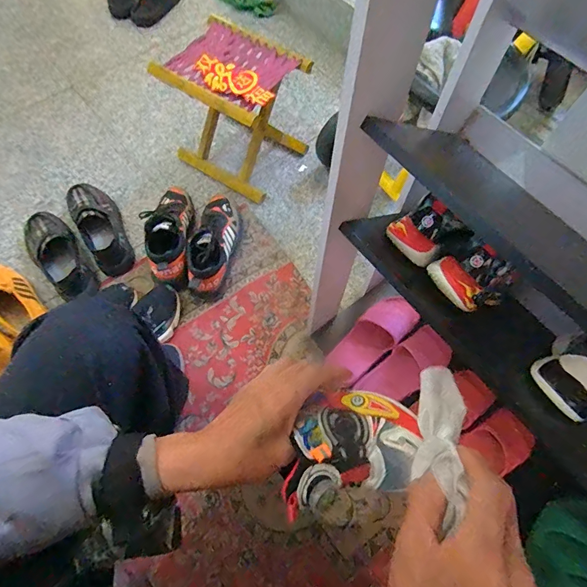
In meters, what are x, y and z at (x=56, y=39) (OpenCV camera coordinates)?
(-0.744, -0.798, 1.215)

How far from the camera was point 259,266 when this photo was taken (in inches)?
35.96

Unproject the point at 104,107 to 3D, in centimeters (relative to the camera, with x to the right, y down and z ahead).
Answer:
(-54.3, -53.4, 111.1)

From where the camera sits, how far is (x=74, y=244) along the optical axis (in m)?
0.874

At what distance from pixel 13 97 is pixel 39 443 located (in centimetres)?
125.3

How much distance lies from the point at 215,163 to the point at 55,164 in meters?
0.424

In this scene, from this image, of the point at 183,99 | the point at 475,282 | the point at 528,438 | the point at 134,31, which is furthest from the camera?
the point at 134,31

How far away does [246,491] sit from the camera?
28.86 inches

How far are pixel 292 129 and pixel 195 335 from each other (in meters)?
0.654

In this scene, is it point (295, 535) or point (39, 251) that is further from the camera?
point (39, 251)

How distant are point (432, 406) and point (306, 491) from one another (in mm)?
124

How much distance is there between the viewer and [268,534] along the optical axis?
2.321 ft

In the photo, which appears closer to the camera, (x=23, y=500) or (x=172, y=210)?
(x=23, y=500)

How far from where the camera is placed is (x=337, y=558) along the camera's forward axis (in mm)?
675

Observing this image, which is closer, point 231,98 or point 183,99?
point 231,98

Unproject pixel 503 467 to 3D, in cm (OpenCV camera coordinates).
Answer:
(37.0, 30.7, 68.3)

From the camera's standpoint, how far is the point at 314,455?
321mm

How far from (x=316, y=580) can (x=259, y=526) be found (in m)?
0.129

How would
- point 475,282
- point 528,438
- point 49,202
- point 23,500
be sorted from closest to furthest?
point 23,500
point 475,282
point 528,438
point 49,202

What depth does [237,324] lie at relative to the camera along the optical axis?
85.3 cm

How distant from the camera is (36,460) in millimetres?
276

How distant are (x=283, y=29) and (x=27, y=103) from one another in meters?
0.855

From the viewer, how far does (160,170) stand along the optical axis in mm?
1029
